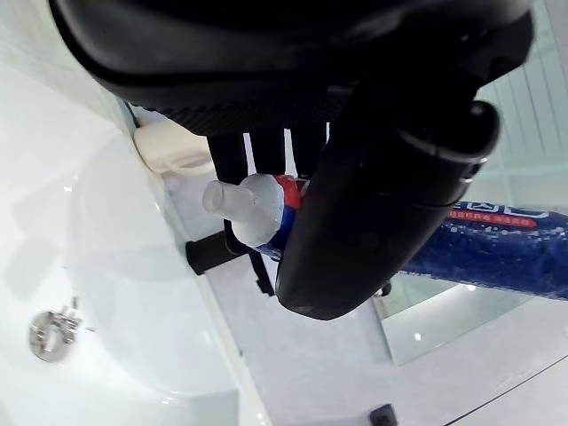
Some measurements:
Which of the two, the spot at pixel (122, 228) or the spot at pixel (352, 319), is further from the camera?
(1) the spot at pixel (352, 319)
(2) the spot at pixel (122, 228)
1
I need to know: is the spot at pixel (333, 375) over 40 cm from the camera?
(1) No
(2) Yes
2
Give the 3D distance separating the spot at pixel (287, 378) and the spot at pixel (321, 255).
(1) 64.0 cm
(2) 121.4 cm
1
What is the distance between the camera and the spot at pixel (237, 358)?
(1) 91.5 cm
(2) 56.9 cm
2
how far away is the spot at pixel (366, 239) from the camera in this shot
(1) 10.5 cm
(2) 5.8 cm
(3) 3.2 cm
2
